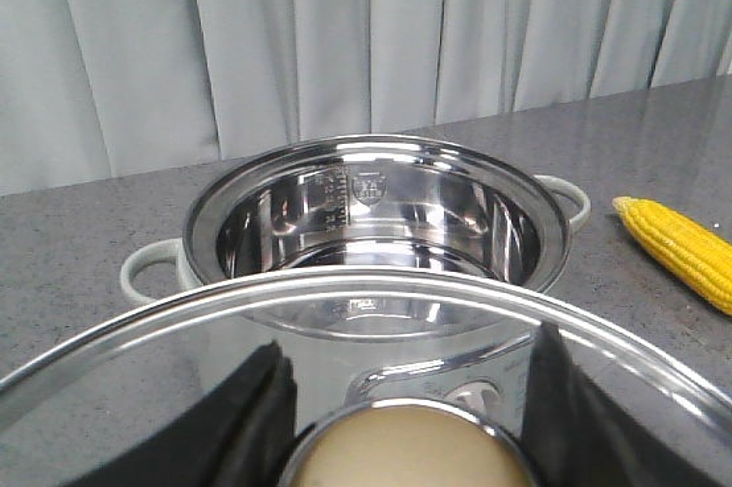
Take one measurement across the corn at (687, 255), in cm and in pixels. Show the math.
Actual size ~ 4.7 cm
Edge pixels: (675, 273), (706, 230)
Size in the image = sqrt((706 - 675)**2 + (273 - 230)**2) = 53 px
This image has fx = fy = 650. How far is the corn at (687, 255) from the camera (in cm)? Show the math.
Depth = focal length * actual size / size in the image = 650 * 4.7 / 53 = 57.6 cm
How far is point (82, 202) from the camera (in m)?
0.665
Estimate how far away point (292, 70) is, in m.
0.746
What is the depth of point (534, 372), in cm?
12.4
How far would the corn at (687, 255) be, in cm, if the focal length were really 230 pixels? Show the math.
Depth = focal length * actual size / size in the image = 230 * 4.7 / 53 = 20.4 cm
